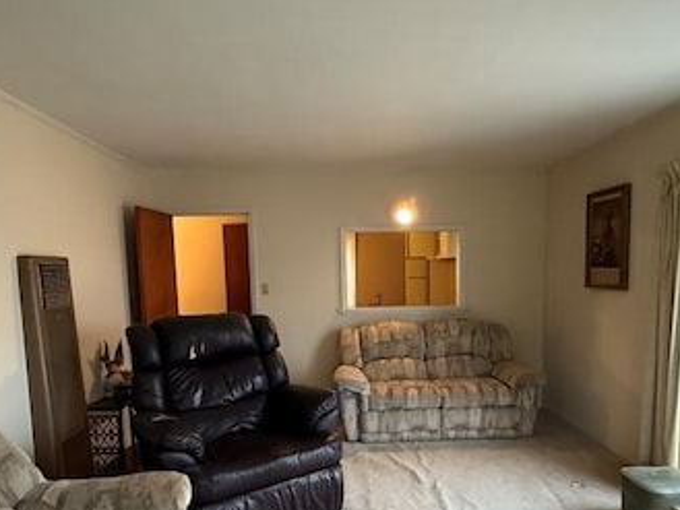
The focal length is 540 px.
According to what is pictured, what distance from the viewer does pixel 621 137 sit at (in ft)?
13.1

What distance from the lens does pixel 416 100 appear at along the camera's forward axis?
3.07 metres

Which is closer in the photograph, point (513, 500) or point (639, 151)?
point (513, 500)

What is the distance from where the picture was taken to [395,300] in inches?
280

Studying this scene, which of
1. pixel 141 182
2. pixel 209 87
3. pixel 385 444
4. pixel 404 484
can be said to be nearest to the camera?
pixel 209 87

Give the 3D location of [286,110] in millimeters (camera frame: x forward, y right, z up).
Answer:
(3223, -302, 796)

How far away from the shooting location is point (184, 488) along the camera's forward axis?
2.13 meters

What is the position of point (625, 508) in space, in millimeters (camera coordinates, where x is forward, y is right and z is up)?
(2715, 1556, -1393)

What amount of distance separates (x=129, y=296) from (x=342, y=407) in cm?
209

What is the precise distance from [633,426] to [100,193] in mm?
4232

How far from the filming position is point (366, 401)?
423 centimetres

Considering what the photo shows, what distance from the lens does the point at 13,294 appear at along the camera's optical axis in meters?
2.88

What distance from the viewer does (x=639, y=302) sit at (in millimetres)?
3624

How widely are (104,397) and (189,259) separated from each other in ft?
11.3

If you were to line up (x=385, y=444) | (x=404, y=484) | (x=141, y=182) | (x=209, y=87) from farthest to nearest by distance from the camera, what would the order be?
(x=141, y=182) > (x=385, y=444) > (x=404, y=484) > (x=209, y=87)

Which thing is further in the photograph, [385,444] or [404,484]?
[385,444]

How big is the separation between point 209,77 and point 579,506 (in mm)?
3069

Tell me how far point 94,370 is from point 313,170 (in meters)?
2.61

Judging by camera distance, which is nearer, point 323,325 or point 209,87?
point 209,87

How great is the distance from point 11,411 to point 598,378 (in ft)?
13.3

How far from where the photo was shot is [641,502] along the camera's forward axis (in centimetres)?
257

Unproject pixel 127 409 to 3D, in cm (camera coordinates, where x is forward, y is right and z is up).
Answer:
(396, -160, -120)

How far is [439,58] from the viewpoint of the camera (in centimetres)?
248
